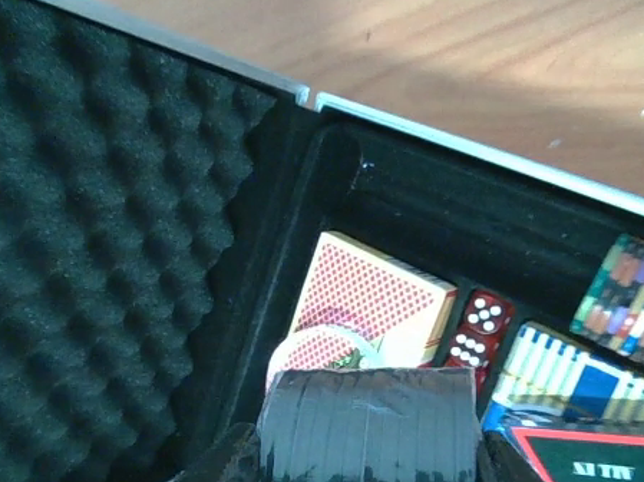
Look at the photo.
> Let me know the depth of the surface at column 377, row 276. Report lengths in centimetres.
It's about 23.5 cm away.
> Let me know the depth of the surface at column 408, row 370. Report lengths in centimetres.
It's about 9.2 cm away.
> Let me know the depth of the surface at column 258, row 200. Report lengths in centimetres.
It's about 25.1 cm away.
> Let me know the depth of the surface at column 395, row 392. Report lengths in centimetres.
It's about 8.7 cm away.
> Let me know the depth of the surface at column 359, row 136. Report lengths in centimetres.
It's about 25.6 cm away.
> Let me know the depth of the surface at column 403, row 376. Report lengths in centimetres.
It's about 9.0 cm away.
